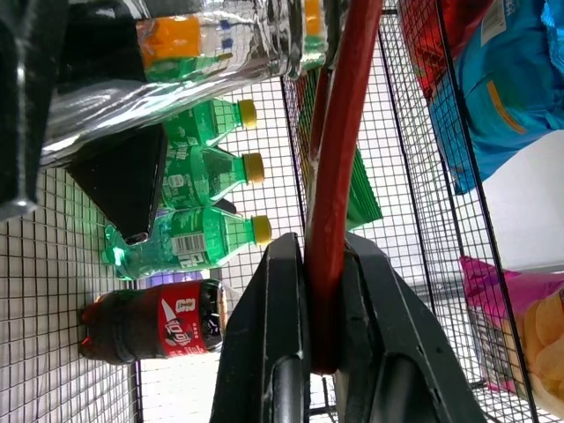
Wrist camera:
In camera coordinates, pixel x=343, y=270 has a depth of 7.3 centimeters.
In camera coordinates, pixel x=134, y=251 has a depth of 32.0 centimeters.
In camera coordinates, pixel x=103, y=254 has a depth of 31.9 centimeters.
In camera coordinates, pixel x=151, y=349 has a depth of 26.5 centimeters.
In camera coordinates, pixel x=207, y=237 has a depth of 31.8 centimeters.
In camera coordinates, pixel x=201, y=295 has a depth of 27.3 centimeters.
